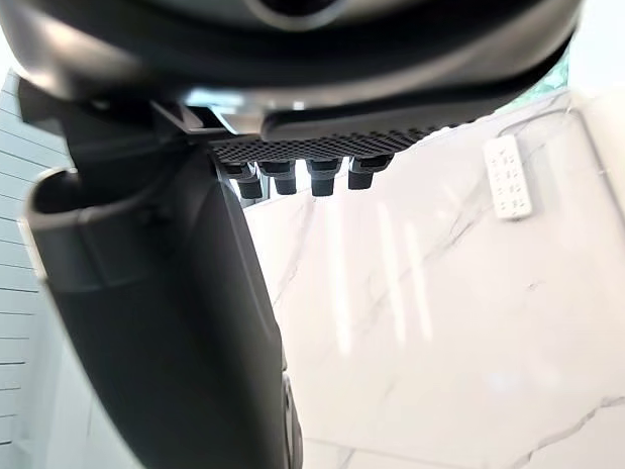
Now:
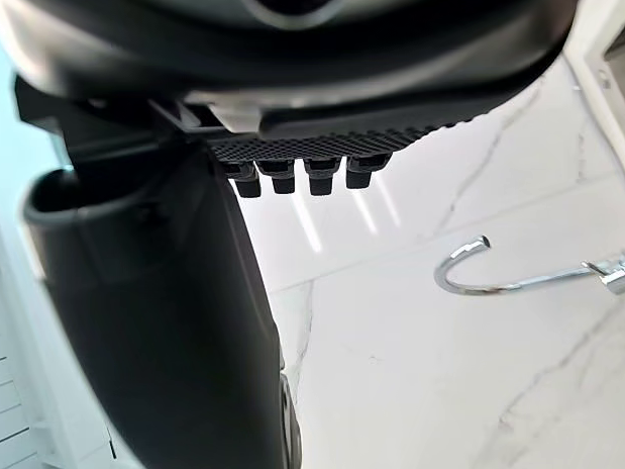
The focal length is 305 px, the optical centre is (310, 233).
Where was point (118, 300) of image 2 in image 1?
on the gripper
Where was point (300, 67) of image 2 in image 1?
on the gripper
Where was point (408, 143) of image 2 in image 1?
on the gripper
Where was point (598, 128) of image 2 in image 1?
out of view
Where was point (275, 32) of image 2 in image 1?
on the gripper
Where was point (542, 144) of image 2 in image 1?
[613, 430]
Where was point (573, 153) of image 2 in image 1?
out of view
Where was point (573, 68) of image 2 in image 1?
out of view
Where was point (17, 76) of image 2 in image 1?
on the gripper
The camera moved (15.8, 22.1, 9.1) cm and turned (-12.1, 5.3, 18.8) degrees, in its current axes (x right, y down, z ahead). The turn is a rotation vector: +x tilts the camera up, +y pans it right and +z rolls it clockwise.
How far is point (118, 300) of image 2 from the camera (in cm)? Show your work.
Same point in image 1: it moves with the camera, so can't triangulate
Depth by eye ≈ 4.6 cm
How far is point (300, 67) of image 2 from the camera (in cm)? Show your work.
Same point in image 1: it moves with the camera, so can't triangulate
Depth by eye ≈ 4.7 cm
